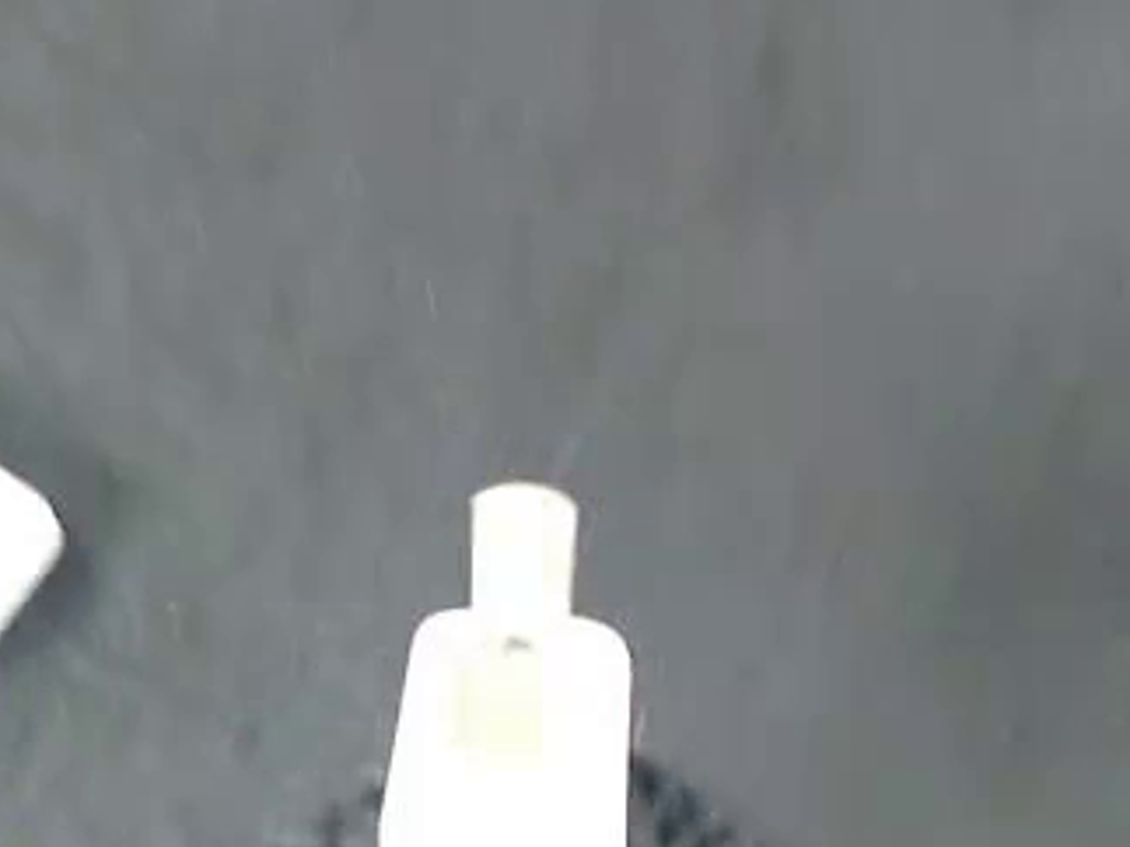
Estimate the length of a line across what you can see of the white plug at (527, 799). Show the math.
True span ≈ 1.7 cm
Edge pixels: (385, 784), (625, 810)
Span in the image = √((625 − 385)² + (810 − 784)²) = 241 px
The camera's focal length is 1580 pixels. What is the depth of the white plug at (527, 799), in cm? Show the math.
Distance from the camera = focal length × true span / span in the image = 1580 × 1.7 / 241 = 11.1 cm
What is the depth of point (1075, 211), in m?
0.218
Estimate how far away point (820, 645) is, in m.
0.221
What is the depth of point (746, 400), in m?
0.215
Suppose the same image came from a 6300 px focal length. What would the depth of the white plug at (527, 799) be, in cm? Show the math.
Distance from the camera = focal length × true span / span in the image = 6300 × 1.7 / 241 = 44.4 cm
